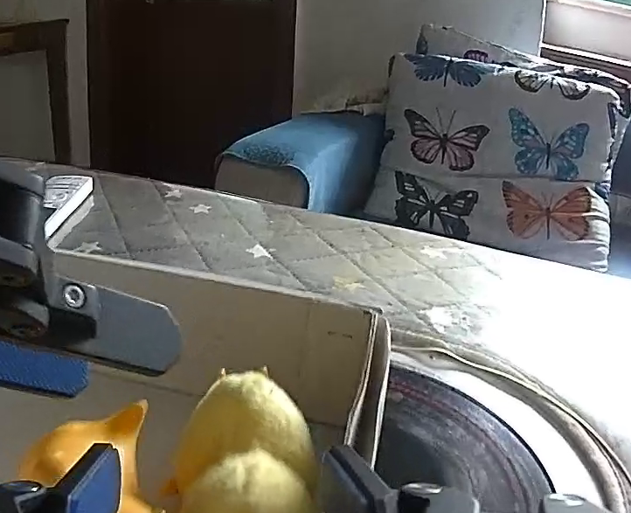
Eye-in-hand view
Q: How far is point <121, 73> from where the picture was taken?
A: Roughly 244.8cm from the viewpoint.
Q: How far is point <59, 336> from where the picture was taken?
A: Roughly 13.1cm from the viewpoint.
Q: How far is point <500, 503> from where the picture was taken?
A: Roughly 28.6cm from the viewpoint.
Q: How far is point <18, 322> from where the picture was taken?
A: Roughly 11.6cm from the viewpoint.
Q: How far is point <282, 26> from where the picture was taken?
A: Roughly 212.2cm from the viewpoint.
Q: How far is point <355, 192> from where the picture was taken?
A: Roughly 160.0cm from the viewpoint.
